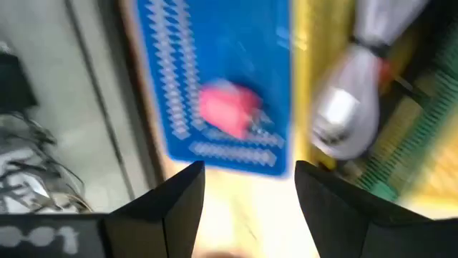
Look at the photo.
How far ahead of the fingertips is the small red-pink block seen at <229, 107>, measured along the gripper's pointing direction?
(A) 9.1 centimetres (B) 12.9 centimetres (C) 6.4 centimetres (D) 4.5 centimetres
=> (A)
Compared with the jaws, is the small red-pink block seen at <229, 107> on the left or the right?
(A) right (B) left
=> (B)
